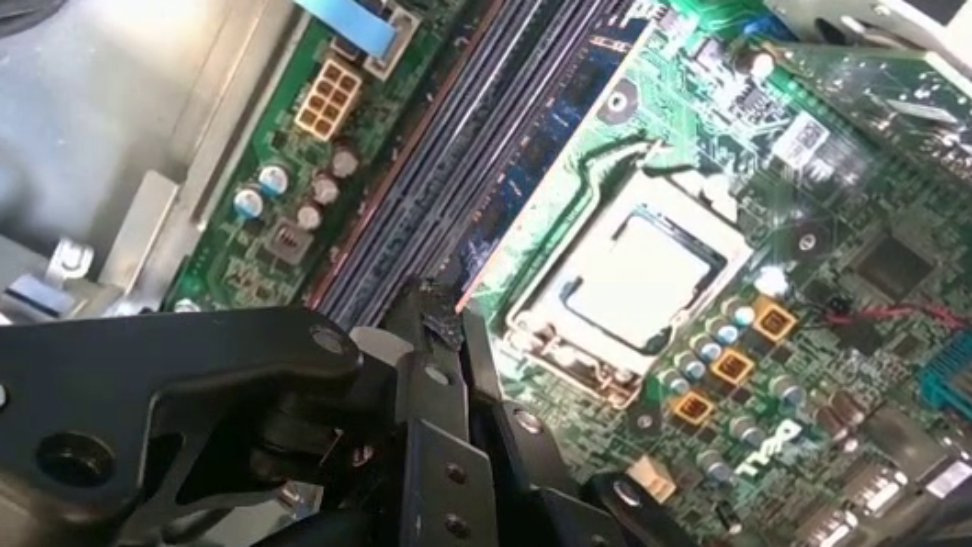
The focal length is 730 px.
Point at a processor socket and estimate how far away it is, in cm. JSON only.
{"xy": [651, 259], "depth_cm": 21.6}
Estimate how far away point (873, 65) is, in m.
0.147
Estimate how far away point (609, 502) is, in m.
0.112
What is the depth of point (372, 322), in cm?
22.0
